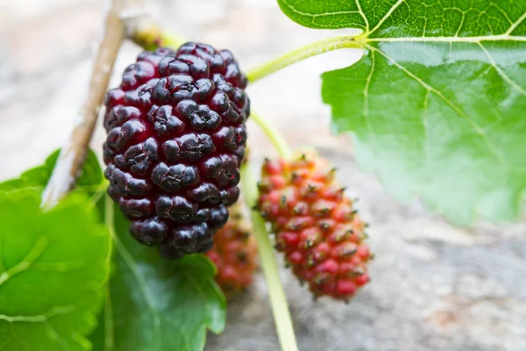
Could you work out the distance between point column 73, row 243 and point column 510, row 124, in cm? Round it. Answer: 5
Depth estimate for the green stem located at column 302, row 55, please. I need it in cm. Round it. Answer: 10
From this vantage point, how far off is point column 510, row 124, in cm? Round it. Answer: 10
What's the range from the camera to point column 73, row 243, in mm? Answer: 82
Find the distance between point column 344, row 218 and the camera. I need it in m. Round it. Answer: 0.10
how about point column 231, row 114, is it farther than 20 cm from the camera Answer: no
